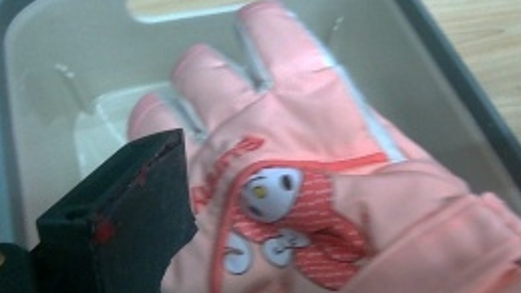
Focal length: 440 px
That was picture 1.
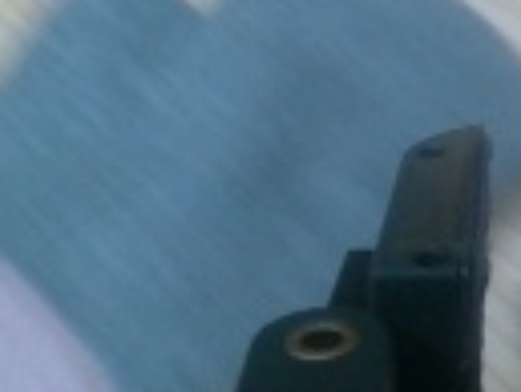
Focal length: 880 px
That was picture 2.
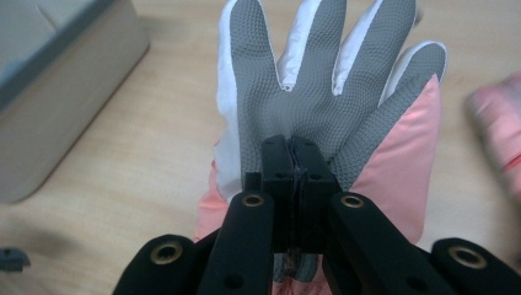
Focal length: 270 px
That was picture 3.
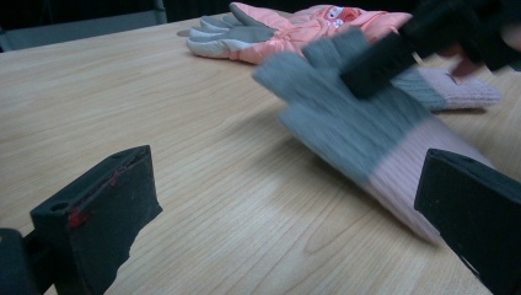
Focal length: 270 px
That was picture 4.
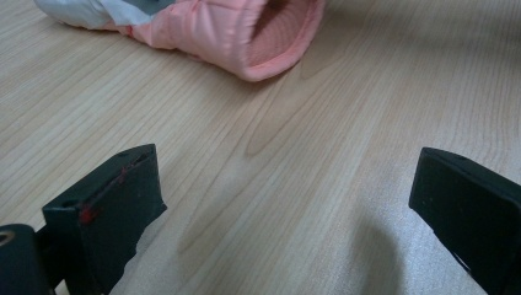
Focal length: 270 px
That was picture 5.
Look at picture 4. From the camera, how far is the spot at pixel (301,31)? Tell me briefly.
Around 30.6 centimeters.
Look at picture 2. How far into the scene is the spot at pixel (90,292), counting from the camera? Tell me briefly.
17.5 centimeters.
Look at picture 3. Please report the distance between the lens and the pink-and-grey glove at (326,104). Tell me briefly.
About 13.1 centimeters.
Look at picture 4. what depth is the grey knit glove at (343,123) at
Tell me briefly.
It's 16.6 centimeters away.
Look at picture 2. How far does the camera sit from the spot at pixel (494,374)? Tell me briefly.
Approximately 16.3 centimeters.
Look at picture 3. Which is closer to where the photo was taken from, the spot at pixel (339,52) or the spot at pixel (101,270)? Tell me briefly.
The spot at pixel (339,52), it seems.
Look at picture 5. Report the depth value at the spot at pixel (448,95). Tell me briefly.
14.2 centimeters, roughly.
